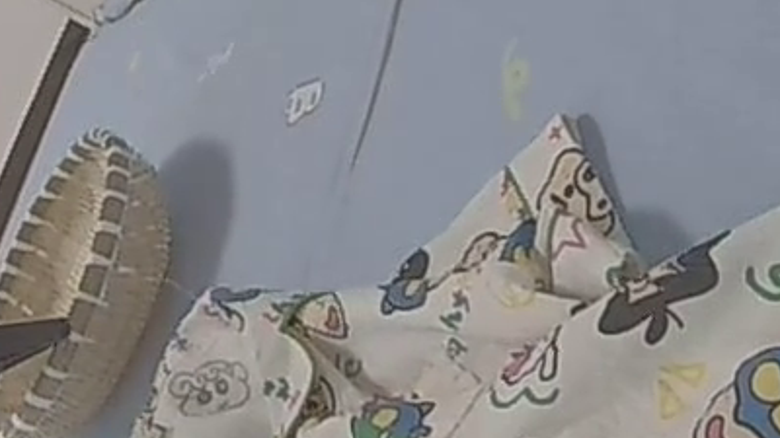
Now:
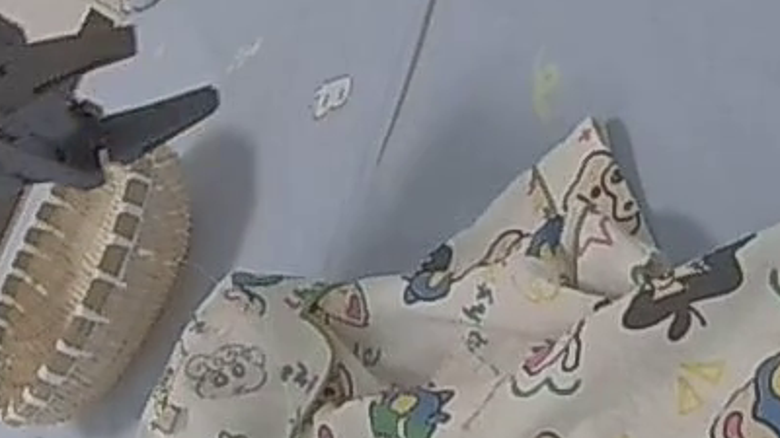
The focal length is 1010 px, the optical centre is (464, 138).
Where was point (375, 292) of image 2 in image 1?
[352, 303]
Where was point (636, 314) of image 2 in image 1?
[612, 318]
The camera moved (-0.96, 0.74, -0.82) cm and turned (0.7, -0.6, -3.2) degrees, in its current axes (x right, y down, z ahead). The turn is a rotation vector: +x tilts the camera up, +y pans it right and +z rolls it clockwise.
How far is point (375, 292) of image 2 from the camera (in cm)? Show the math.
Same point in image 1: (352, 303)
Lens distortion: small
With the camera's turn undone = (352, 303) rotated by (-0.7, 0.6, 3.2) degrees = (353, 309)
Parallax in x = 353 - 375 = -22 px
Pixels from centre = 353 - 464 = -111 px
Depth = (focal length * move right - pixels from centre * move ahead) / parallax = (1010 * (-0.96) - (-111) * (-0.82)) / (-22) = (-969.6 - 91.02) / (-22) = -1060.62 / (-22) = 48.2 cm
